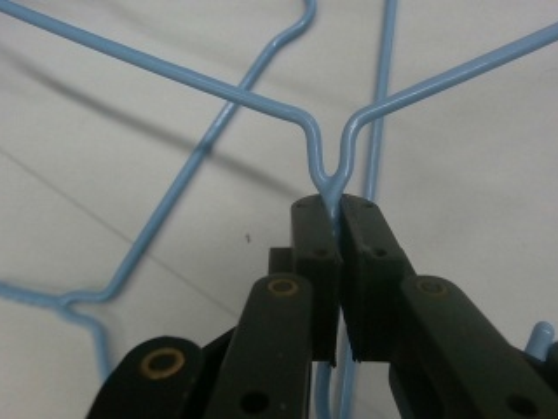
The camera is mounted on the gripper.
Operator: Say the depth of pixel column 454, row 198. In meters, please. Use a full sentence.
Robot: The range from the camera to pixel column 454, row 198 is 0.148 m.
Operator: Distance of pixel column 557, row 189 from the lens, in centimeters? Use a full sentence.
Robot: In this image, the depth of pixel column 557, row 189 is roughly 14.3 cm.
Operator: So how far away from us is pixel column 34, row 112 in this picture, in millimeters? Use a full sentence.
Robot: Relative to the camera, pixel column 34, row 112 sits at a depth of 180 mm.
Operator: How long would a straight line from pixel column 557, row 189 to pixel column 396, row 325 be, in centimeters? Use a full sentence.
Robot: In the real scene, pixel column 557, row 189 and pixel column 396, row 325 are separated by 11.5 cm, point to point.
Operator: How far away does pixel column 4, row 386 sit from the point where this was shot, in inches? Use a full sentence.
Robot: Pixel column 4, row 386 appears at a camera distance of 6.4 in.
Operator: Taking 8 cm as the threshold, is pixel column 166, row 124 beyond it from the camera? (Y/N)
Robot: Y
